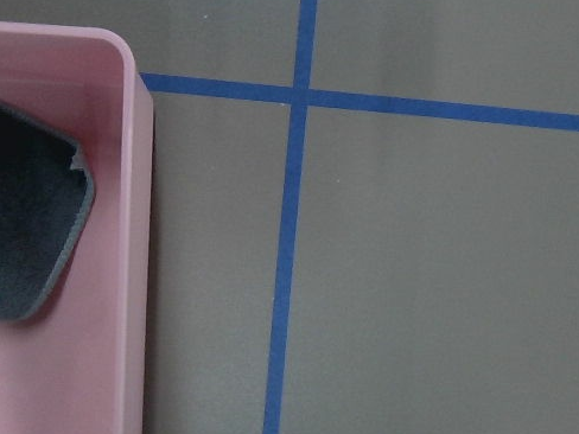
In camera coordinates, the spot at (x=313, y=160) has a depth of 0.335 meters.
The spot at (x=498, y=358) appears at a camera distance of 0.356 meters.
In this image, the depth of the spot at (x=458, y=145) is roughly 0.340 meters.
Straight-line distance, the spot at (x=36, y=343) to the spot at (x=387, y=163): 0.240 meters.
The spot at (x=36, y=343) has a depth from the camera of 0.333 meters.
